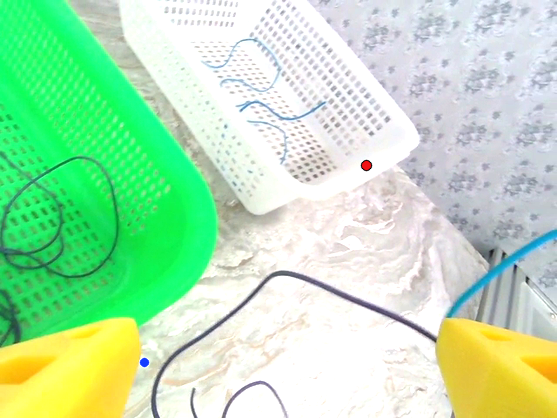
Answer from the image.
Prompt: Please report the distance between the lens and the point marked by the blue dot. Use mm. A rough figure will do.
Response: roughly 246 mm

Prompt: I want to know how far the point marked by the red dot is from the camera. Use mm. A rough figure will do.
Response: roughly 330 mm

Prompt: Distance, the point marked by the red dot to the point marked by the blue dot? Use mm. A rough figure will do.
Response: roughly 251 mm

